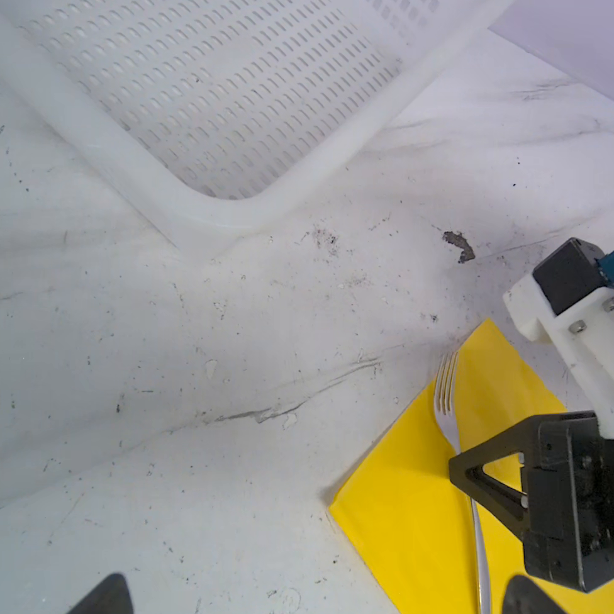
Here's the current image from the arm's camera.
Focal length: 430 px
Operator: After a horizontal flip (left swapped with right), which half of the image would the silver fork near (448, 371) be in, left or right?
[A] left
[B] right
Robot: [A]
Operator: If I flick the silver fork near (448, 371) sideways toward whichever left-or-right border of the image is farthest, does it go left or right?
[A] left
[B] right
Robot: [A]
